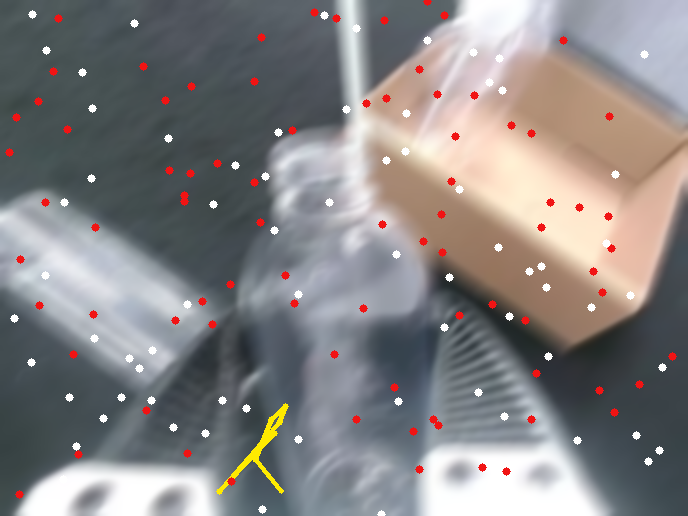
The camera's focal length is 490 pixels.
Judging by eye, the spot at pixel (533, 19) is 232 millimetres from the camera.
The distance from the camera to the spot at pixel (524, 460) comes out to 80 millimetres.
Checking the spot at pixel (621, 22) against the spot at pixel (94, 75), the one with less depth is the spot at pixel (94, 75).
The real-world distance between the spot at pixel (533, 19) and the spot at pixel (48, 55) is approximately 258 millimetres.
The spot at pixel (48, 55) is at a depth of 274 millimetres.
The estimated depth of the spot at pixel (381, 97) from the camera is 243 millimetres.
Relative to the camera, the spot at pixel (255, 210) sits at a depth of 249 millimetres.
